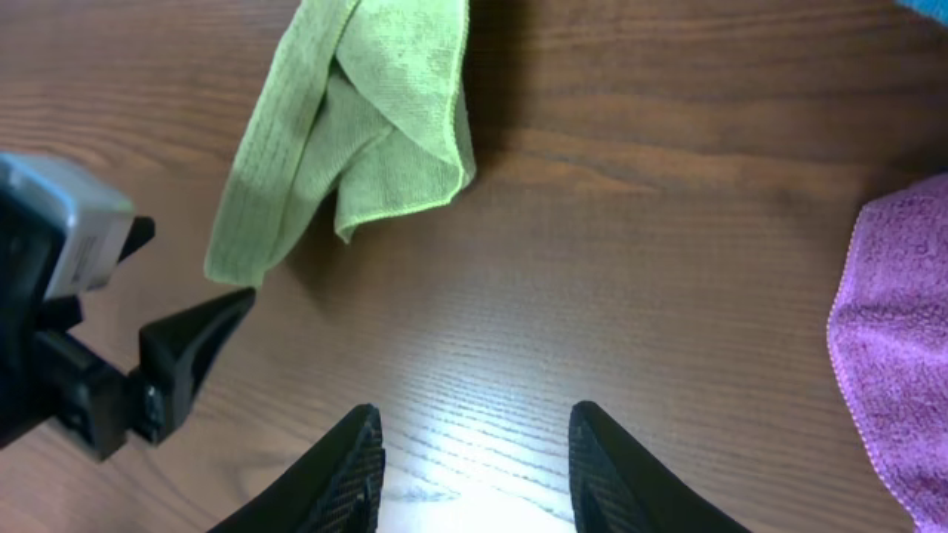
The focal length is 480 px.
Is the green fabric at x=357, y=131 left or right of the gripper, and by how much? About 68 mm left.
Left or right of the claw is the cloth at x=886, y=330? Hmm, right.
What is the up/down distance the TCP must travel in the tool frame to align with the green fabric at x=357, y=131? You need 25 mm up.
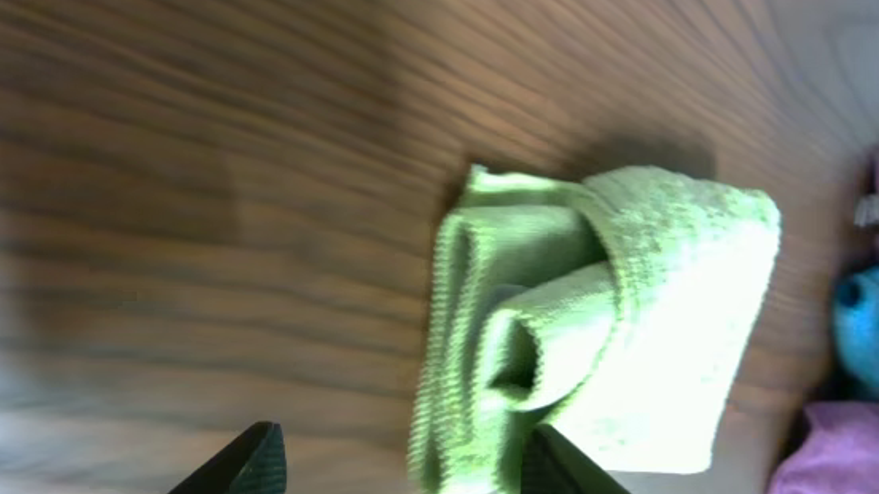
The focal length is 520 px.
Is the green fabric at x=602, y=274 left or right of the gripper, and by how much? About 62 mm right.
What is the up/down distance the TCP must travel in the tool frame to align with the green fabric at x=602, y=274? You need 2 mm up.
